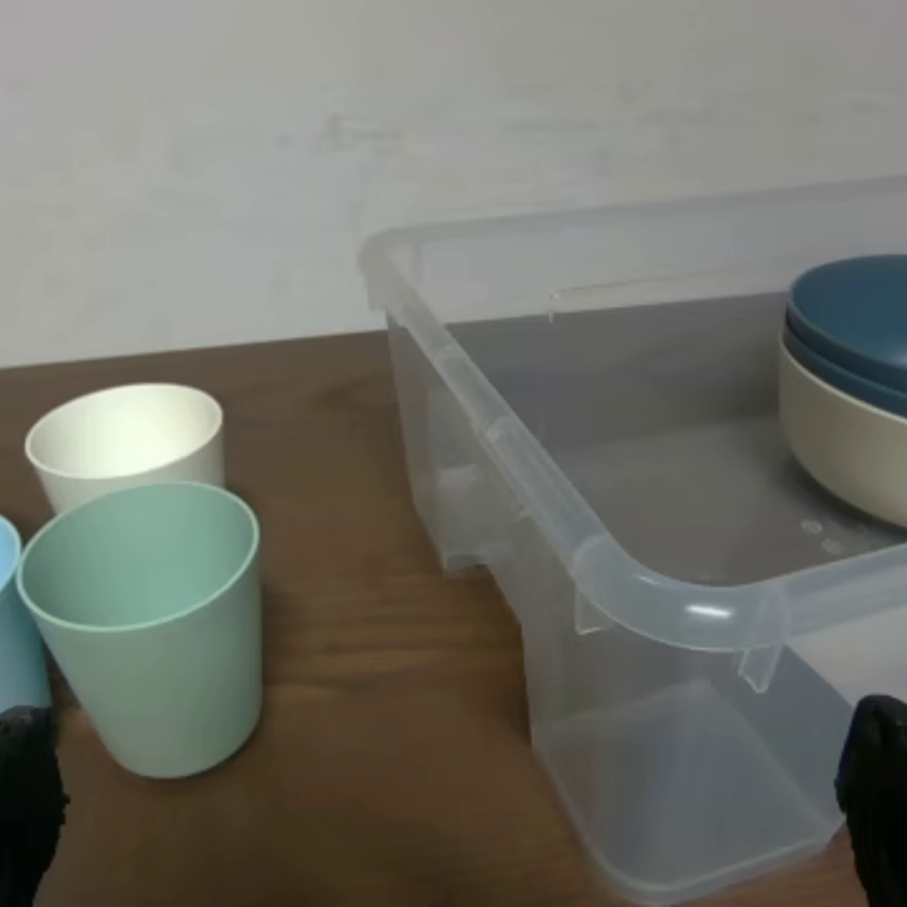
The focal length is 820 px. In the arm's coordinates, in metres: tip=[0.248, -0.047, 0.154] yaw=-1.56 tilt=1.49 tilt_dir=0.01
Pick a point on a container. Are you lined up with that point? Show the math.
Container: at (721, 603)
Going straight down, the gripper lands: below the picture
Error right in the picture ≈ 0.059 m
Error up in the picture ≈ 0.060 m
Picture right, in the arm's axes = (cos(yaw), sin(yaw)) = (cos(-1.56), sin(-1.56)) = (0.011, -1.000)
Picture up, in the arm's axes = (-sin(yaw), cos(yaw)) = (1.000, 0.011)
Move = error right × picture right + error up × picture up = 0.059 × (0.011, -1.000) + 0.060 × (1.000, 0.011) = (0.061, -0.058) m
Target = tip + move = (0.248, -0.047) + (0.061, -0.058) = (0.309, -0.105) m
Length of the move = √(0.061² + (-0.058)²) = 0.084 m
Lined up (within 0.02 m)? 0.084 ≥ 0.02, so no
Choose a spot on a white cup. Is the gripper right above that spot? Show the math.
White cup: at (134, 437)
Going straight down, the gripper lands: below the picture
Error right in the picture ≈ -0.132 m
Error up in the picture ≈ 0.252 m
Picture right, in the arm's axes = (cos(yaw), sin(yaw)) = (cos(-1.56), sin(-1.56)) = (0.011, -1.000)
Picture up, in the arm's axes = (-sin(yaw), cos(yaw)) = (1.000, 0.011)
Move = error right × picture right + error up × picture up = -0.132 × (0.011, -1.000) + 0.252 × (1.000, 0.011) = (0.251, 0.135) m
Target = tip + move = (0.248, -0.047) + (0.251, 0.135) = (0.499, 0.088) m
Length of the move = √(0.251² + 0.135²) = 0.285 m
Lined up (within 0.02 m)? 0.285 ≥ 0.02, so no
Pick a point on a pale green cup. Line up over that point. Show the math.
Pale green cup: at (139, 578)
Going straight down, the gripper lands: below the picture
Error right in the picture ≈ -0.110 m
Error up in the picture ≈ 0.177 m
Picture right, in the arm's axes = (cos(yaw), sin(yaw)) = (cos(-1.56), sin(-1.56)) = (0.011, -1.000)
Picture up, in the arm's axes = (-sin(yaw), cos(yaw)) = (1.000, 0.011)
Move = error right × picture right + error up × picture up = -0.110 × (0.011, -1.000) + 0.177 × (1.000, 0.011) = (0.176, 0.112) m
Target = tip + move = (0.248, -0.047) + (0.176, 0.112) = (0.424, 0.065) m
Length of the move = √(0.176² + 0.112²) = 0.209 m
Lined up already (within 0.02 m)? 0.209 ≥ 0.02, so no
